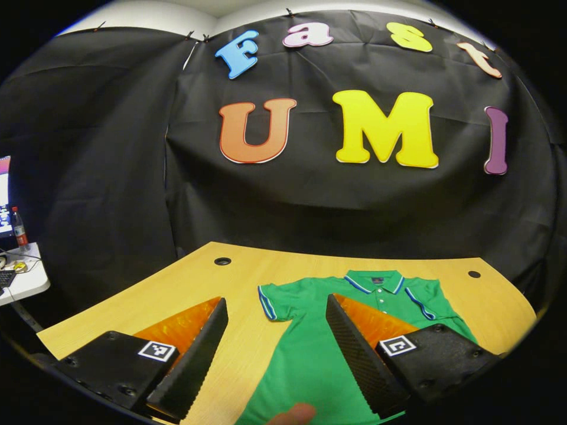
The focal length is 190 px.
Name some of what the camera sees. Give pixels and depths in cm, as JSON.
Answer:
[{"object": "bench", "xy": [172, 289], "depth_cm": 39.1}, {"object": "shirt", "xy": [320, 354], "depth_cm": 22.6}]

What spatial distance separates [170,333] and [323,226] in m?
0.611

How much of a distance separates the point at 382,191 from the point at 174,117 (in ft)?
3.087

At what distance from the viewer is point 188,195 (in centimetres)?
76.8

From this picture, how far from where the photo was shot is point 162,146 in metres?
0.684

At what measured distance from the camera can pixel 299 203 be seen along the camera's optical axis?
64.6 cm

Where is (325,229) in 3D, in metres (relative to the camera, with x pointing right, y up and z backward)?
(0.147, -0.067, -0.646)

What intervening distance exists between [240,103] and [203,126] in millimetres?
190

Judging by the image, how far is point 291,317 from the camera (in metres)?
0.322

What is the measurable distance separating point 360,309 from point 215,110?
2.848 feet

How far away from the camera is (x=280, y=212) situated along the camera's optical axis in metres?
0.686

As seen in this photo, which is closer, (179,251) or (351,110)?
(351,110)

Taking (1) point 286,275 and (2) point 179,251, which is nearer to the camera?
(1) point 286,275

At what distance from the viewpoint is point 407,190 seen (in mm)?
497

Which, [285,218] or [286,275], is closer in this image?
[286,275]

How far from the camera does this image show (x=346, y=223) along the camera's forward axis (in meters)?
0.609

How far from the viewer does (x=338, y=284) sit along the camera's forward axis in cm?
43.0

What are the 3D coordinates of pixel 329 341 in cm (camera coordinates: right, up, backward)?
(8.1, -25.9, -25.4)
